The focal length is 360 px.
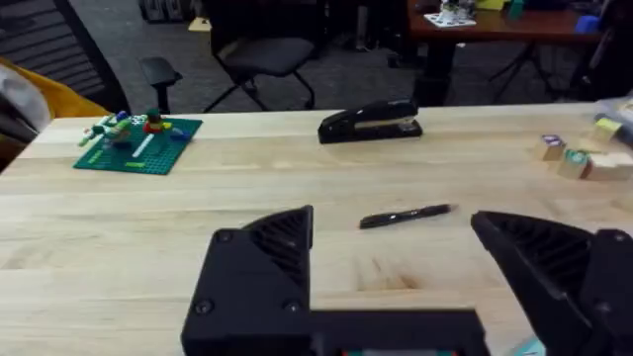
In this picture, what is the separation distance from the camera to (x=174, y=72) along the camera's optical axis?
47.26 inches

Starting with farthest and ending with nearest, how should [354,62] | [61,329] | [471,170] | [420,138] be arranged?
1. [354,62]
2. [420,138]
3. [471,170]
4. [61,329]

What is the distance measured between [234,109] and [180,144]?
5.747ft

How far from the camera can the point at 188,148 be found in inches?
24.81

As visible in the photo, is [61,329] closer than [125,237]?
Yes

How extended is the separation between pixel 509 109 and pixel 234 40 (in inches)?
71.18

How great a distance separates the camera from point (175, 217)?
0.509 m

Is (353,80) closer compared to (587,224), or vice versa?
(587,224)

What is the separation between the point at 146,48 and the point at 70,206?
307.3cm

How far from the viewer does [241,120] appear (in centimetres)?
70.0

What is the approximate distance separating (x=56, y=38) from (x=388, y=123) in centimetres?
117.0

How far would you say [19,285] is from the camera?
1.419ft

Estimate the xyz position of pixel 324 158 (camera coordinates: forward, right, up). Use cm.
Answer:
(60.3, 1.9, 3.9)

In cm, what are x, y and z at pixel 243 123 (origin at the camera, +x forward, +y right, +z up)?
(69.1, -13.4, 11.2)

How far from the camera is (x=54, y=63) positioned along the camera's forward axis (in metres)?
1.188

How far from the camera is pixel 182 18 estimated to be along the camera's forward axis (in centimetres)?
359.5

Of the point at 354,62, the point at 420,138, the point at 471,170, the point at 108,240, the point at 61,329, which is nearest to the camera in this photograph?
the point at 61,329

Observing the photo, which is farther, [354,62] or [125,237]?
[354,62]

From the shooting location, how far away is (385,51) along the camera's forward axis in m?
3.055

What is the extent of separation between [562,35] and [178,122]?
1356 mm

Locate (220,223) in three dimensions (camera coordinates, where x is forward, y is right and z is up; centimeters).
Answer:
(49.7, -12.9, -5.8)

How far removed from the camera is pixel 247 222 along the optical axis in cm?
49.9

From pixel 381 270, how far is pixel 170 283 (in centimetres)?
25.3
